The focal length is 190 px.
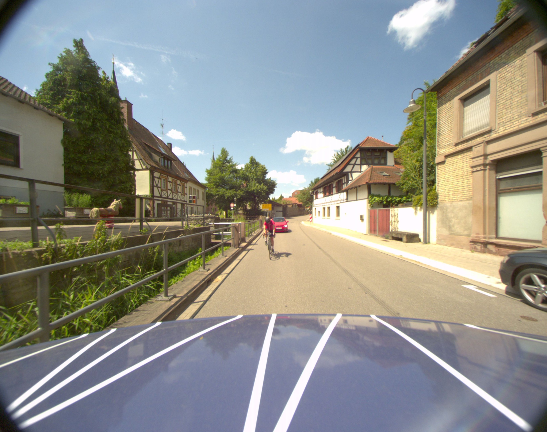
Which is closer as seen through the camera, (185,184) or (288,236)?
(288,236)

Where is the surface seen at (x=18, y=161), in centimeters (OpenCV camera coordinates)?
(-1369, -302, 1026)

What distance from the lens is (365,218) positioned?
14.5 m

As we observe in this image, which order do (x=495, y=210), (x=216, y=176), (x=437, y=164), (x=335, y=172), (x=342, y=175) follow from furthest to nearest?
1. (x=216, y=176)
2. (x=335, y=172)
3. (x=342, y=175)
4. (x=437, y=164)
5. (x=495, y=210)

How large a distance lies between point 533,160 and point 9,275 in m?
11.5

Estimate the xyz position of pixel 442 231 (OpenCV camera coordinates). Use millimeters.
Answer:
(7269, 598, 8310)

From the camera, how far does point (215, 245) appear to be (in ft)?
29.9

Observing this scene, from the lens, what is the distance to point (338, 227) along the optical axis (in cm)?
1978

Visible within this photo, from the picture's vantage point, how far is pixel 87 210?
9.22 m

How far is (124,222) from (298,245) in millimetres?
10515

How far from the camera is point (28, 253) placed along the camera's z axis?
3.05 meters

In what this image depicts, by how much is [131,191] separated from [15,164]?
21.3 ft

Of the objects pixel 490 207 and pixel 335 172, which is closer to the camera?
pixel 490 207

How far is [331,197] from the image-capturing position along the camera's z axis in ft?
72.9

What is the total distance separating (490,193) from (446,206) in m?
1.59

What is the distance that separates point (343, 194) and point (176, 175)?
20.4m

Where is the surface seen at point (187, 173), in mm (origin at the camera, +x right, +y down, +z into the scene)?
(-14326, -7227, 31447)

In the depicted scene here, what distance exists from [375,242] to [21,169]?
19682 millimetres

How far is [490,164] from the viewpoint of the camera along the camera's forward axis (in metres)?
6.50

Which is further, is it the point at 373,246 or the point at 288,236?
the point at 288,236

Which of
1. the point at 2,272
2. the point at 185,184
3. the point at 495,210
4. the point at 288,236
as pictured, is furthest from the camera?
the point at 185,184

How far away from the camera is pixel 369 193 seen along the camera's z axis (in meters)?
14.4

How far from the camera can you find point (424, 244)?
8.81 metres
